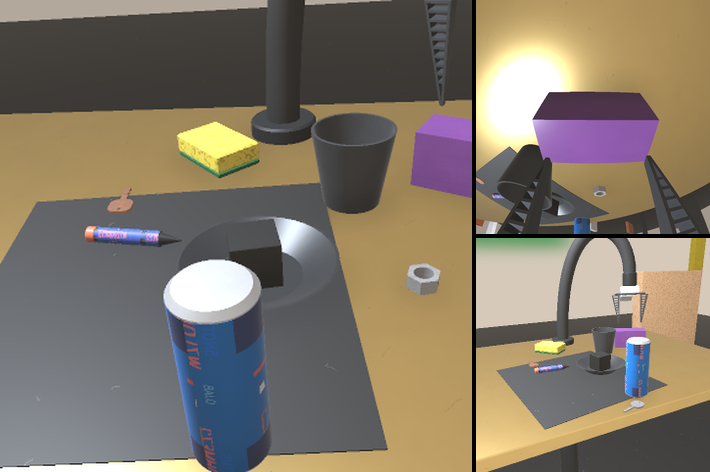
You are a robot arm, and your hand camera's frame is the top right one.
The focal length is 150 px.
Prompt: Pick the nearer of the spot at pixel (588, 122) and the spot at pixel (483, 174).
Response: The spot at pixel (588, 122) is nearer the lens.

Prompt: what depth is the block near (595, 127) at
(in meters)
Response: 0.129m.

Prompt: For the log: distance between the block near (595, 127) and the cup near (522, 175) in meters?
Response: About 0.116m.

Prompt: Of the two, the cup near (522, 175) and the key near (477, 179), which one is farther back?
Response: The key is the farther one.

